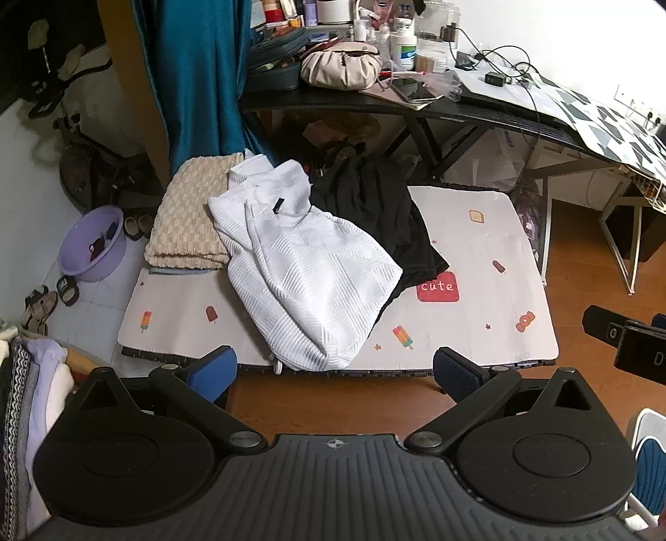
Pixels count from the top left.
1. Is the separation between the beige knit seen at (190,217) and the camera under 0.31 m?
No.
2. the depth at the white garment seen at (308,275)? Use a full sentence.
The distance between the lens and the white garment seen at (308,275) is 0.556 m.
3. Which is closer to the camera if you compare point (208,129) and point (162,113)? Use a full sentence.
Of point (162,113) and point (208,129), the one nearer the lens is point (162,113).
4. At what distance from the camera does point (475,83) appear? Tell me briefly.
The camera sees point (475,83) at a depth of 0.682 m.
5. Distance of the white garment seen at (308,275) relative to the beige knit seen at (190,217)? Use a full sentence.
The actual distance between the beige knit seen at (190,217) and the white garment seen at (308,275) is close to 0.313 m.
